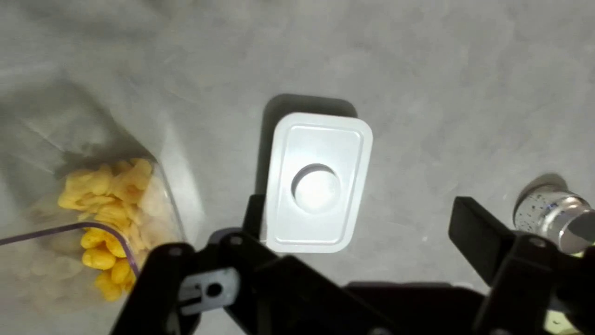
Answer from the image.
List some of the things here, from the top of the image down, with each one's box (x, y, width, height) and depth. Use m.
1. clear plastic container: [0, 67, 185, 267], 0.323 m
2. white plastic container: [265, 113, 108, 140], 0.350 m
3. yellow food piece: [110, 159, 42, 45], 0.308 m
4. yellow food piece: [87, 164, 26, 31], 0.305 m
5. yellow food piece: [65, 169, 29, 26], 0.312 m
6. silver metal shaker: [514, 185, 81, 69], 0.420 m
7. yellow food piece: [58, 190, 28, 21], 0.312 m
8. yellow food piece: [80, 195, 36, 13], 0.306 m
9. yellow food piece: [97, 201, 30, 19], 0.304 m
10. yellow food piece: [80, 228, 26, 21], 0.334 m
11. yellow food piece: [106, 235, 20, 23], 0.332 m
12. yellow food piece: [82, 247, 34, 23], 0.333 m
13. yellow food piece: [111, 259, 21, 25], 0.338 m
14. yellow food piece: [94, 271, 27, 30], 0.344 m

